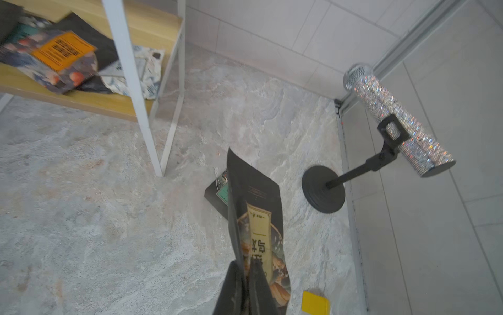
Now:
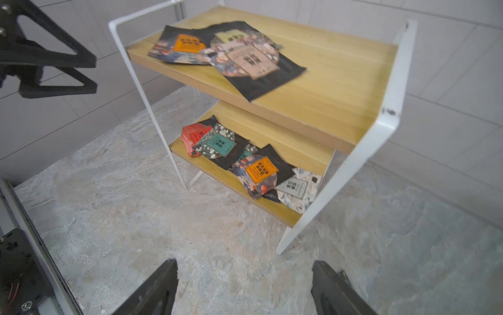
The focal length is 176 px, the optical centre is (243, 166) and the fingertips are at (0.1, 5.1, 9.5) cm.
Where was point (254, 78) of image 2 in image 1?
out of view
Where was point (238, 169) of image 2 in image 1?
[14, 56]
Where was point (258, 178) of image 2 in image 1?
[60, 63]
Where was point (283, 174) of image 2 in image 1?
[107, 54]
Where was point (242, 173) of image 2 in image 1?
[26, 61]
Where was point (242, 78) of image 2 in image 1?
out of view
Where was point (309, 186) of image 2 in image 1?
[149, 63]
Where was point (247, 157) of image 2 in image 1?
[31, 36]
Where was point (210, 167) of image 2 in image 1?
out of view
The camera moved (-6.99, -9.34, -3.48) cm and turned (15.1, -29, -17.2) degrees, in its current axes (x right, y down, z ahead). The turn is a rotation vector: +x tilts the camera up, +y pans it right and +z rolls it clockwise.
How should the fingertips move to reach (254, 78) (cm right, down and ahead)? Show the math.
Match in image 1: out of view, so can't triangulate
Estimated depth ≈ 17.7 cm
Right of the camera ≈ 1.1 cm
Down from the camera ≈ -8.3 cm
From the fingertips = (right, down, depth) − fingertips = (1.1, -8.3, 17.7) − (0.1, 5.1, 9.5) = (1.0, -13.4, 8.2) cm
If I closed now, would that point be between the fingertips? no
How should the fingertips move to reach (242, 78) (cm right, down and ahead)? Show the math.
Match in image 1: out of view, so can't triangulate
Estimated depth ≈ 17.7 cm
Right of the camera ≈ -0.2 cm
Down from the camera ≈ -8.3 cm
From the fingertips = (right, down, depth) − fingertips = (-0.2, -8.3, 17.7) − (0.1, 5.1, 9.5) = (-0.3, -13.4, 8.2) cm
If I closed now, would that point be between the fingertips? no
